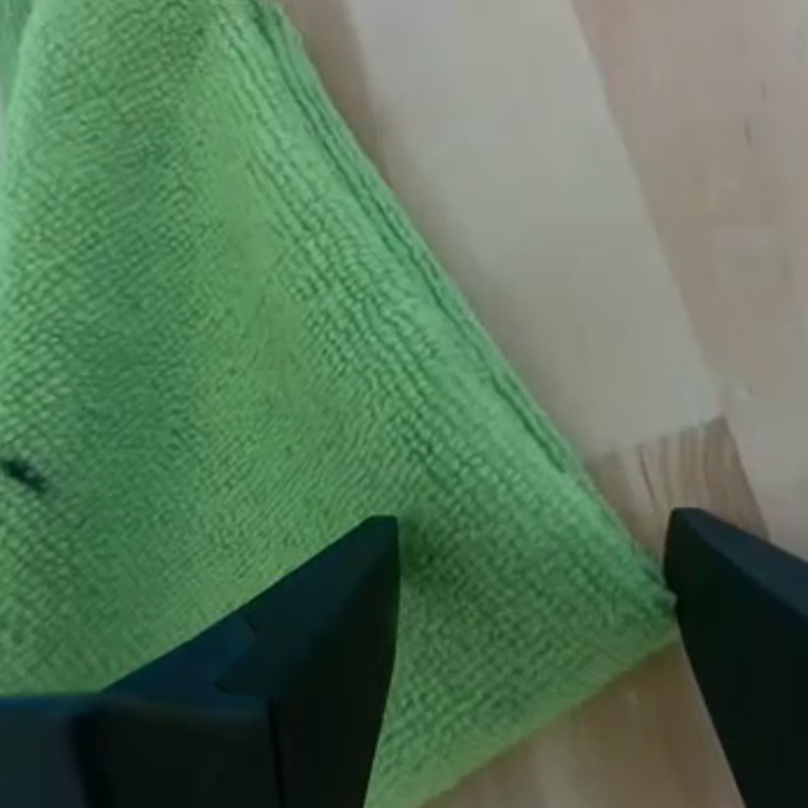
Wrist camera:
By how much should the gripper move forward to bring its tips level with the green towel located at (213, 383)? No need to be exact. 34 millimetres
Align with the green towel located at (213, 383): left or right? left
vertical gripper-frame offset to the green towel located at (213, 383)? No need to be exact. 14 millimetres up
